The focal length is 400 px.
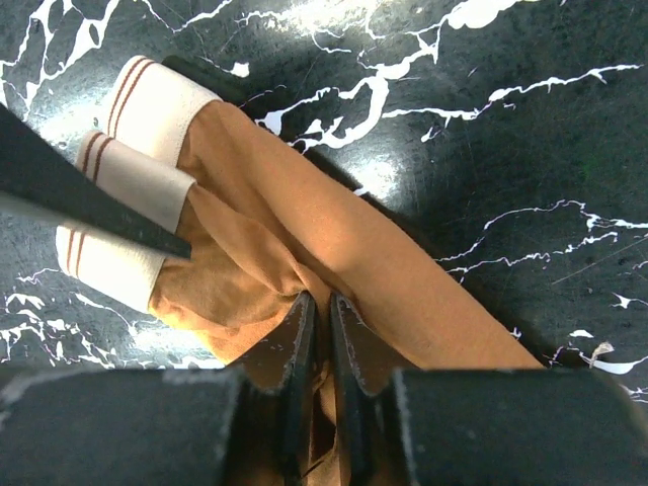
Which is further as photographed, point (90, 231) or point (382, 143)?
point (382, 143)

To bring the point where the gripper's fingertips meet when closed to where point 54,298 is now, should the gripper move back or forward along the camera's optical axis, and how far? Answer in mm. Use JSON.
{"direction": "forward", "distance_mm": 74}

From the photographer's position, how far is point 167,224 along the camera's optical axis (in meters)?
0.13

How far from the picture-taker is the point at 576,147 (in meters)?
0.11

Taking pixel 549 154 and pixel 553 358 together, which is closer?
pixel 549 154

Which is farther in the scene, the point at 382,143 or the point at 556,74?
the point at 382,143

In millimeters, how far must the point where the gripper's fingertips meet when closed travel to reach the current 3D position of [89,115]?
126

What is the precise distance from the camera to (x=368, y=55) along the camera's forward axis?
0.12 metres

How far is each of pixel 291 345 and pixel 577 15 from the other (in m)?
0.11

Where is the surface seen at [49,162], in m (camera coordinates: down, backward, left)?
(-0.018, -0.085, 0.060)

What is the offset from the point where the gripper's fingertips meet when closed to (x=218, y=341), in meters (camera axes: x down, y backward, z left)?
(0.018, -0.006, 0.041)

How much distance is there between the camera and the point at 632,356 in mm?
125

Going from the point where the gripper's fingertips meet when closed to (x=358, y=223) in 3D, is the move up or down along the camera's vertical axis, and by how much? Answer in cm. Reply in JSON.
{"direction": "up", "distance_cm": 2.7}

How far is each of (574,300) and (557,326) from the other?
0.01 metres

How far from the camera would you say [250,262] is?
0.13 m

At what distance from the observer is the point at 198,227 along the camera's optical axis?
13.4 cm

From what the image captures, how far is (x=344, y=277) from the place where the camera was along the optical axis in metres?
0.13

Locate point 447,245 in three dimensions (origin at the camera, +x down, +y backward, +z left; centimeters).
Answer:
(-0.1, -13.3, -4.0)

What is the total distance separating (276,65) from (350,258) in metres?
0.07

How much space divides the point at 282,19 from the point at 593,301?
133 millimetres

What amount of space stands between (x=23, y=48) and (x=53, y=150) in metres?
0.12

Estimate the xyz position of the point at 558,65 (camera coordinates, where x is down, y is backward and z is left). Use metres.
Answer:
(-0.049, -0.105, -0.062)

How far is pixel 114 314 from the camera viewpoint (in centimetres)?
20.9

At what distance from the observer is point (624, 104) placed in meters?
0.10

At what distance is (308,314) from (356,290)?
0.064ft
